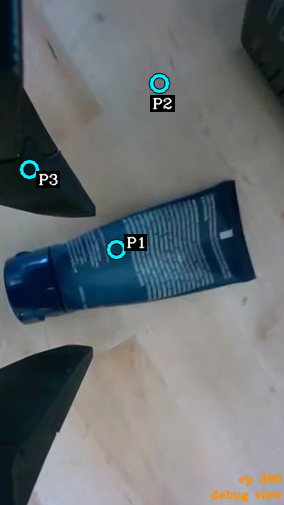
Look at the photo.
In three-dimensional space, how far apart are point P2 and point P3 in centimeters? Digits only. 8.8
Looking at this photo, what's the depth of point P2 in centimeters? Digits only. 12.4
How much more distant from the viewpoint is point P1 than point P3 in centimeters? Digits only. 5.2
